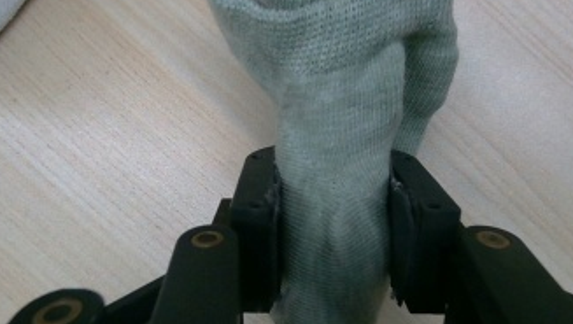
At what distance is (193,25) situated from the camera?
119 millimetres

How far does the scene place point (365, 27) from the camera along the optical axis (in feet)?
0.220

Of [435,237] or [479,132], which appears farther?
[479,132]

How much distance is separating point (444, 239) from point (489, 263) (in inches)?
0.40

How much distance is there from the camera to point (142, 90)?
0.121m

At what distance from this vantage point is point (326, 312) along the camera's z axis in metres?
0.080

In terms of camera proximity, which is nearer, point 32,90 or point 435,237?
point 435,237

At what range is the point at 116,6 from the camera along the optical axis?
0.393 feet

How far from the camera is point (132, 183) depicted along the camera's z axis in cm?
12.3

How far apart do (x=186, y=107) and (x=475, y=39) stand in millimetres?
92

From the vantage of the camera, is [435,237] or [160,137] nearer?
[435,237]

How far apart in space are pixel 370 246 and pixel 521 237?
0.068m

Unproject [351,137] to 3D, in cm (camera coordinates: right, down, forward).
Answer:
(1.3, -0.5, 7.3)

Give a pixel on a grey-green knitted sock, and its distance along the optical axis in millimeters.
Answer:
(346, 77), 70 millimeters

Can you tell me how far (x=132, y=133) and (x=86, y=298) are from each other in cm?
7.2

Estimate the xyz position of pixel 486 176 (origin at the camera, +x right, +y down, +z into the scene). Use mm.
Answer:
(62, 4, 116)

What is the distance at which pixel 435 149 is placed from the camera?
11.7cm

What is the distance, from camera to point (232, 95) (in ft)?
0.391
